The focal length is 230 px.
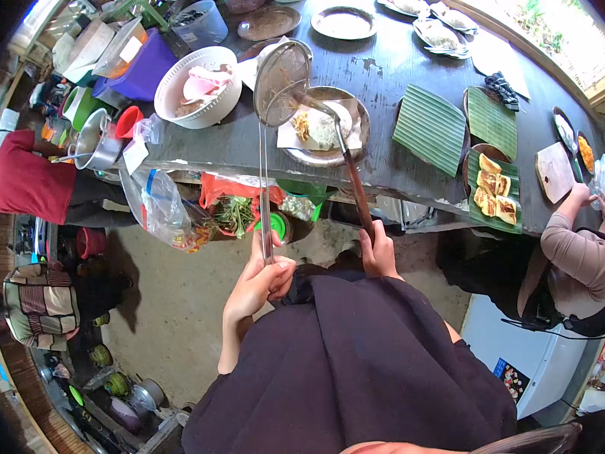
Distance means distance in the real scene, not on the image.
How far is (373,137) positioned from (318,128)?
12.2 cm

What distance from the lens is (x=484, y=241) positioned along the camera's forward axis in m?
0.971

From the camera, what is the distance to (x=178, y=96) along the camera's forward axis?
0.451m

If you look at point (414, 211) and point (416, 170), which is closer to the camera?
point (416, 170)

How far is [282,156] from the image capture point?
0.474 meters

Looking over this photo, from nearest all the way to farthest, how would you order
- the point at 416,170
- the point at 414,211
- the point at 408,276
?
the point at 416,170 → the point at 414,211 → the point at 408,276

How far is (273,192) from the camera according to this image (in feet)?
3.046

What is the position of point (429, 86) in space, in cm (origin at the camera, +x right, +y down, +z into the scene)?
(31.0, -35.1, 43.2)

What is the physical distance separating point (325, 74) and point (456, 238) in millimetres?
1122

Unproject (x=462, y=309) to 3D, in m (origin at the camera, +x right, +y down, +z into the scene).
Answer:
(1.102, 0.557, 1.239)

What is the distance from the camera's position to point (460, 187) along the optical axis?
423mm

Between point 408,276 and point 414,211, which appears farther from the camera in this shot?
point 408,276

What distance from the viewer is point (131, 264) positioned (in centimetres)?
152.8

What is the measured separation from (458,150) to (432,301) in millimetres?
1218

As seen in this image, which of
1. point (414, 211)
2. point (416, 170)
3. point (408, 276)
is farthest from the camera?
point (408, 276)

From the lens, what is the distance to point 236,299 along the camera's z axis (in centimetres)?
27.6

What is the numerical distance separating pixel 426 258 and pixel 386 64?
46.47 inches

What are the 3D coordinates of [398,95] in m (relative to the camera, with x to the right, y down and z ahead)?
(0.222, -0.311, 0.447)

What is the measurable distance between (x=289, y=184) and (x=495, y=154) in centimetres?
67.2

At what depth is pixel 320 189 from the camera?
2.644ft

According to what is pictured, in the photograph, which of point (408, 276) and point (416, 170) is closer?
point (416, 170)

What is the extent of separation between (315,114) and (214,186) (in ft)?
2.075

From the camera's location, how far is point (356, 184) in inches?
14.79
